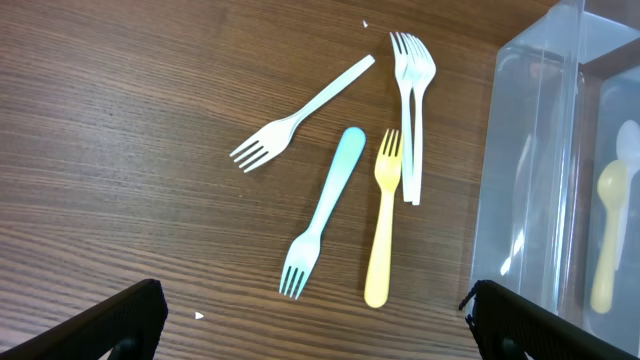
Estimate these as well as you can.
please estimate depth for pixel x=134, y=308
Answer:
8.1 centimetres
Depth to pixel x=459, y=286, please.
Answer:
30.9 centimetres
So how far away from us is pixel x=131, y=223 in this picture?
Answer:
25.7 centimetres
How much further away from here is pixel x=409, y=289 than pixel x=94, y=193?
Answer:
4.5 centimetres
